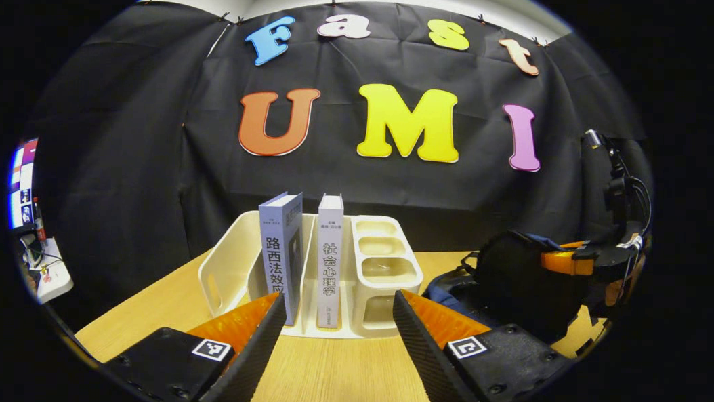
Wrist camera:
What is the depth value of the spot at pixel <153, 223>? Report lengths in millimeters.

539 mm

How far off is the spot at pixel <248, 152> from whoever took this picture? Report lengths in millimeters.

661 mm

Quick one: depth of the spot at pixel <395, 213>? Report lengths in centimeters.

68.7 cm

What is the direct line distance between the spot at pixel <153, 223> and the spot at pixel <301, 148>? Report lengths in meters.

0.675 m

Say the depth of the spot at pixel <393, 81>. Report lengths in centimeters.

63.3 cm

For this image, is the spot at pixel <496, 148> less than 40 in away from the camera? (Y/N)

Y

